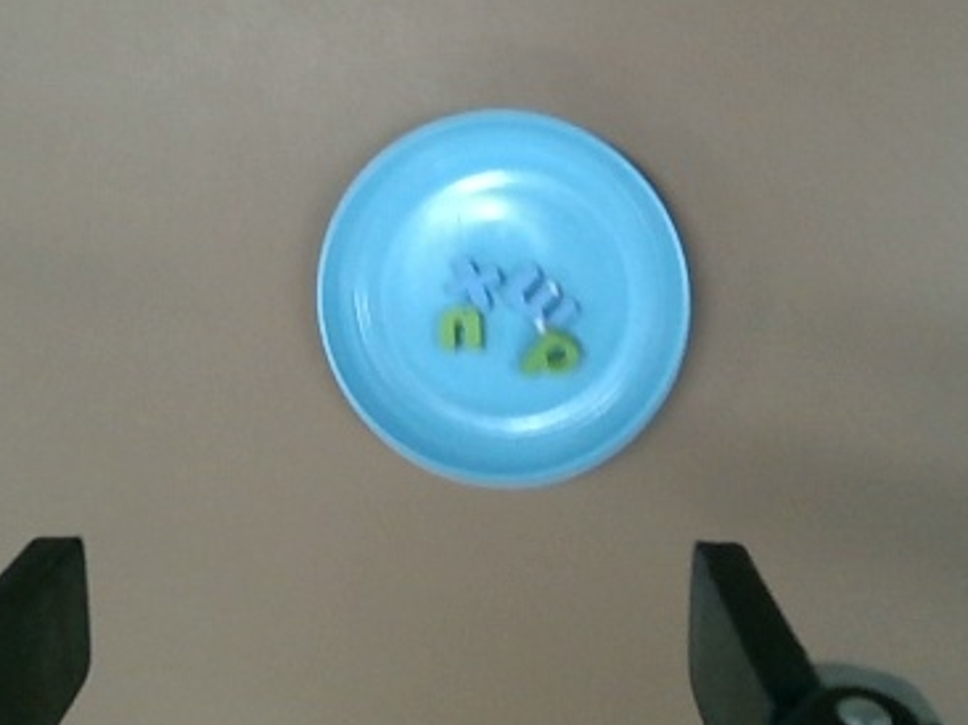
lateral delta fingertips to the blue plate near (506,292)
right by 1.5 inches

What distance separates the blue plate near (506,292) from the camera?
22.2 inches

